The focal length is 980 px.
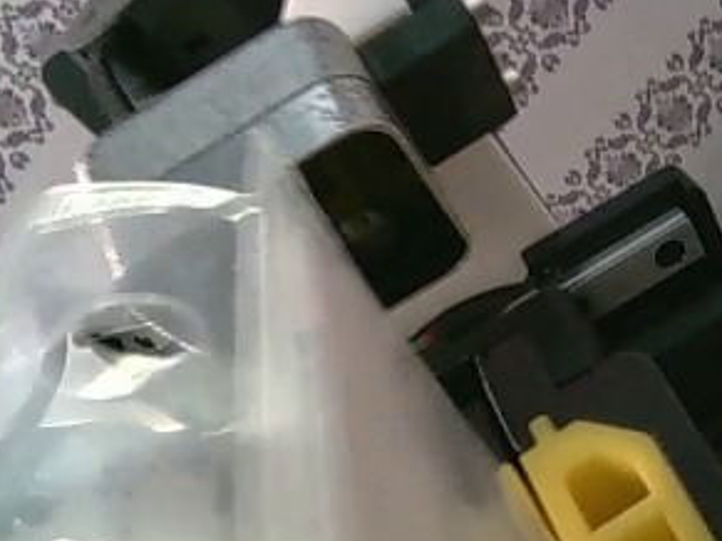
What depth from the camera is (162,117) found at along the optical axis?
0.137 m

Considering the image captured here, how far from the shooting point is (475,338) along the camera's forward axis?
0.169 metres

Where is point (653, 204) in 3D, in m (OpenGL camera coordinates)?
(0.053, 0.012, -0.171)

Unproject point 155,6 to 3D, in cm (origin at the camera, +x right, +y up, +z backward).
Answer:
(-4.1, 5.3, -20.2)

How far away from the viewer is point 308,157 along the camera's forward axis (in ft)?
0.416

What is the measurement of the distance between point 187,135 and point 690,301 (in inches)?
3.91

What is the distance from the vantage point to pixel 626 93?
734 mm

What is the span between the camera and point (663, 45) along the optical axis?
71.7 centimetres

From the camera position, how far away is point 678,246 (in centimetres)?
17.2

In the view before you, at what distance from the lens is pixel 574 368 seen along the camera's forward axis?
15.4cm

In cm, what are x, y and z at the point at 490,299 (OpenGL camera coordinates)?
(2.5, -0.5, -18.4)

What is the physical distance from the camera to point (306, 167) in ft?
0.420

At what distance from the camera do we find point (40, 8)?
0.707m

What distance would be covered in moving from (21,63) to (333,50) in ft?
2.131
